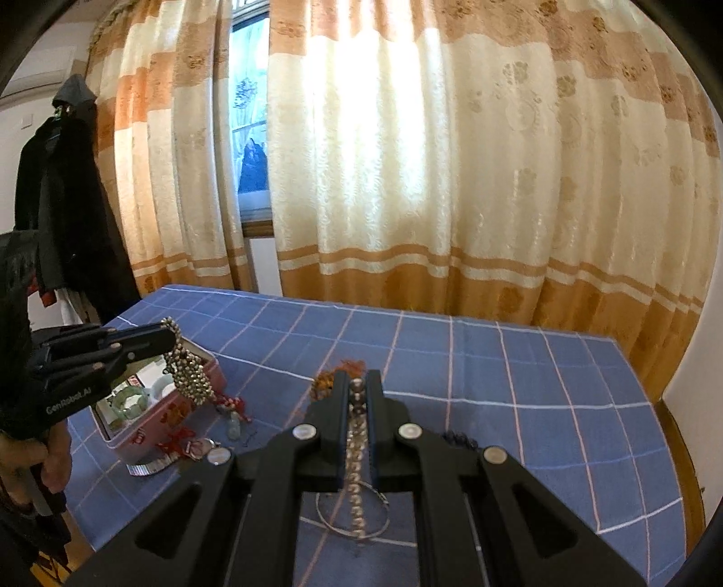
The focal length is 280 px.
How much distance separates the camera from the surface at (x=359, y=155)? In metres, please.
0.677 m
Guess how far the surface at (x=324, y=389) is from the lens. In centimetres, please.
32.5 cm
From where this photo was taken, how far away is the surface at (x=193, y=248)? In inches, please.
34.8 in
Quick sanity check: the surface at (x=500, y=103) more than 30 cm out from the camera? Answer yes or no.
yes
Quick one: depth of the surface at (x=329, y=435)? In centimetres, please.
7.3 cm
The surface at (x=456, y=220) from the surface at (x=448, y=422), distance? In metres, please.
0.600 m
